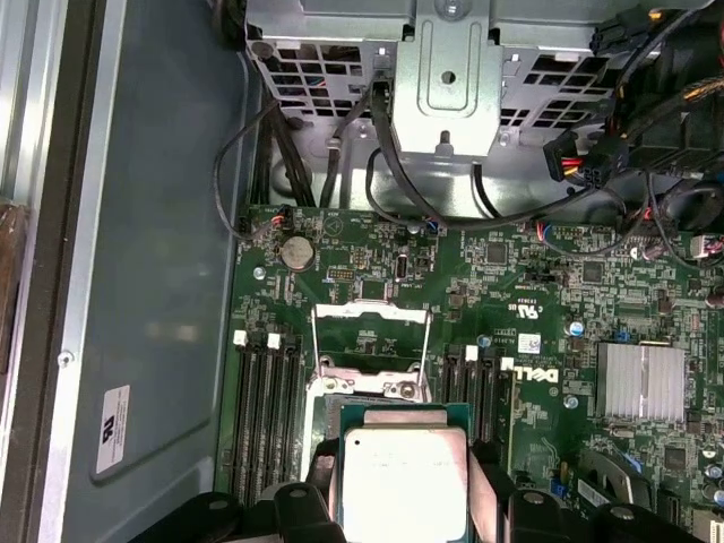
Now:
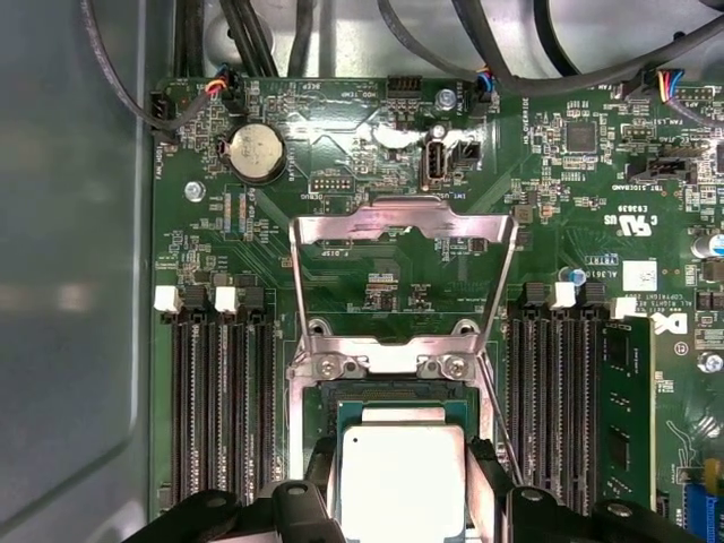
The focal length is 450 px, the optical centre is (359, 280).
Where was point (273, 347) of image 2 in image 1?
[298, 371]
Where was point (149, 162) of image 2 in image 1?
[234, 253]
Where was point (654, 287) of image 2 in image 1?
[538, 351]
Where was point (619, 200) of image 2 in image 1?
[518, 295]
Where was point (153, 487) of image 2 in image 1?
[220, 449]
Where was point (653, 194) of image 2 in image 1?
[540, 292]
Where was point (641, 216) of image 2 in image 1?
[532, 306]
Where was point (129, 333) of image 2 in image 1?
[216, 355]
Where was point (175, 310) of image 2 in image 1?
[244, 344]
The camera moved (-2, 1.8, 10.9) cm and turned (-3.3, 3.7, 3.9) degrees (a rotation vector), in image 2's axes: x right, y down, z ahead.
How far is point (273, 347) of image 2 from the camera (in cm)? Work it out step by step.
In image 1: (298, 371)
Lens distortion: small
Corrected for the turn = (298, 371) rotated by (3.3, -3.7, -3.9) degrees = (274, 350)
Disparity in y = 350 - 347 = 3 px, too small to triangulate
Depth ~ 16.7 cm
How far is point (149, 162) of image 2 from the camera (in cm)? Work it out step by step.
In image 1: (234, 253)
Lens distortion: small
Corrected for the turn = (234, 253) rotated by (3.3, -3.7, -3.9) degrees = (199, 236)
Disparity in y = 236 - 162 = 74 px
Pixels from centre = 236 - 280 = -44 px
Depth = (focal length * move down - pixels from centre * move ahead) / disparity = (450 * 1.8 - (-44) * 10.9) / 74 = (810 - (-479.6)) / 74 = 1289.6 / 74 = 17.4 cm
